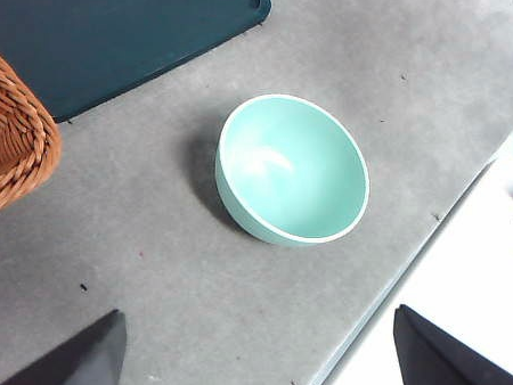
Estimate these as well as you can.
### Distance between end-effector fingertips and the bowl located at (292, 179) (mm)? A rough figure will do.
313

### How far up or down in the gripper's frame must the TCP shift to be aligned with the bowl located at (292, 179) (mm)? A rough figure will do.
down: 66

